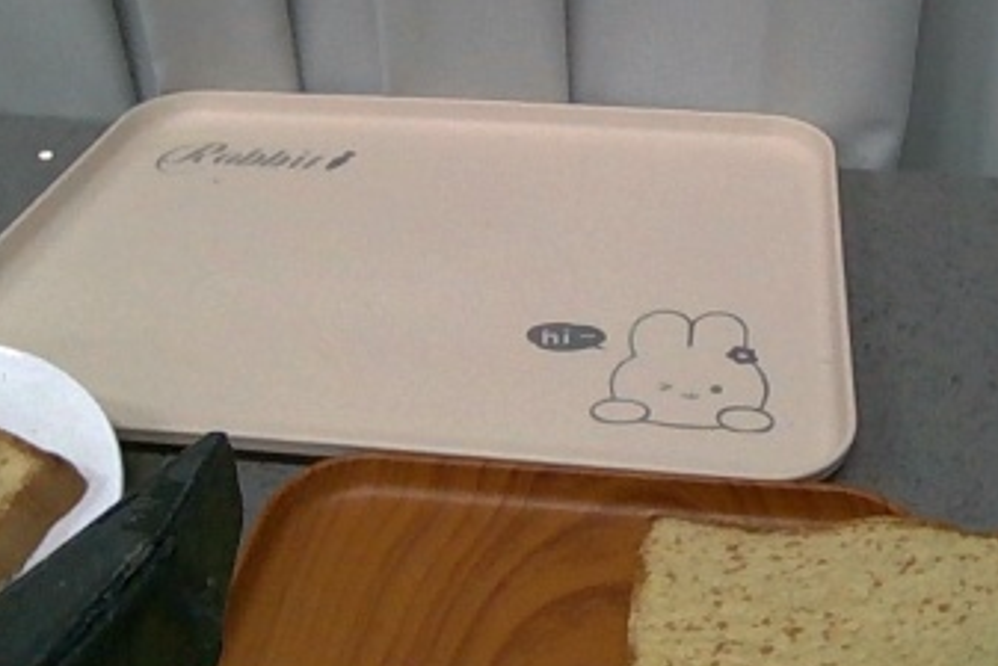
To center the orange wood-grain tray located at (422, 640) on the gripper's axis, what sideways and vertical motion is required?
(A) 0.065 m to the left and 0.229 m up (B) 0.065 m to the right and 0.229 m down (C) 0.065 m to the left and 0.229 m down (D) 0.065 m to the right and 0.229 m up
(C)
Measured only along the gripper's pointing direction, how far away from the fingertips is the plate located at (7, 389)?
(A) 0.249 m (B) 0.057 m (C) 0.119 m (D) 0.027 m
(A)
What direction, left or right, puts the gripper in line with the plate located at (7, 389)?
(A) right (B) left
(B)
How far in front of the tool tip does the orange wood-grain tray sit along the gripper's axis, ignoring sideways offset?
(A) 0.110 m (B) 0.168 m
(B)
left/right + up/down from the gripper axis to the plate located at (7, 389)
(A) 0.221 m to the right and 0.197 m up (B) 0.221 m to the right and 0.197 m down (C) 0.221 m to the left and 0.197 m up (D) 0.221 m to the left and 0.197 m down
(D)
